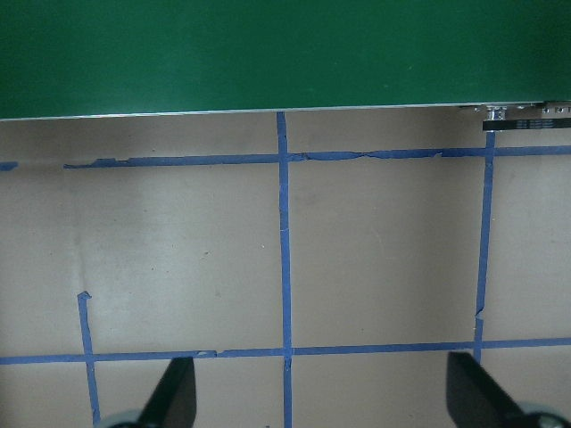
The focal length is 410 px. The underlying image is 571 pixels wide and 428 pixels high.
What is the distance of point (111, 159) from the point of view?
47.0 cm

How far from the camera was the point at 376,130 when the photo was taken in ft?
1.546

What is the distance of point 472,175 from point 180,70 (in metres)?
0.342

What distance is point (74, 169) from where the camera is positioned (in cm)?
47.1

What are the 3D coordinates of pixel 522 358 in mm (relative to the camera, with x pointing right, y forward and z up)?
(298, 525, -185)

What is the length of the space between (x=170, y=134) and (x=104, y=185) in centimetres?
9.7

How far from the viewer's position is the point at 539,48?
1.297 ft

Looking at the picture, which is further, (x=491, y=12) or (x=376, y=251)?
(x=376, y=251)

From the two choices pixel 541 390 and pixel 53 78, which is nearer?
pixel 53 78

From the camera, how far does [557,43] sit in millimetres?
395

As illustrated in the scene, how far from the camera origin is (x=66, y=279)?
495 millimetres

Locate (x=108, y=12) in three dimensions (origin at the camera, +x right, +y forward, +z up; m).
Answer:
(-0.166, 0.377, 0.184)

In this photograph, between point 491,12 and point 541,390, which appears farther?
point 541,390

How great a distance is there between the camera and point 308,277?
50.1cm

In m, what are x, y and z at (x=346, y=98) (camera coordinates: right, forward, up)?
(0.055, 0.393, 0.109)

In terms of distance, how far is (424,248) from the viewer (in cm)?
49.7

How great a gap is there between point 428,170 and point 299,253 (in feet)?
0.591

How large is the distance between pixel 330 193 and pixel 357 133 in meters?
0.075

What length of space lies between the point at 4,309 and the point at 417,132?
1.766 feet

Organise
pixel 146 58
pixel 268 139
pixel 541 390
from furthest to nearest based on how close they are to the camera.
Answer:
pixel 541 390, pixel 268 139, pixel 146 58

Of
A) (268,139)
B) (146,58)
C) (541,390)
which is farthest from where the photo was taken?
(541,390)

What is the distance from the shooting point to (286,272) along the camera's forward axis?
499 millimetres

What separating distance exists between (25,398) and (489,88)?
65.0 cm
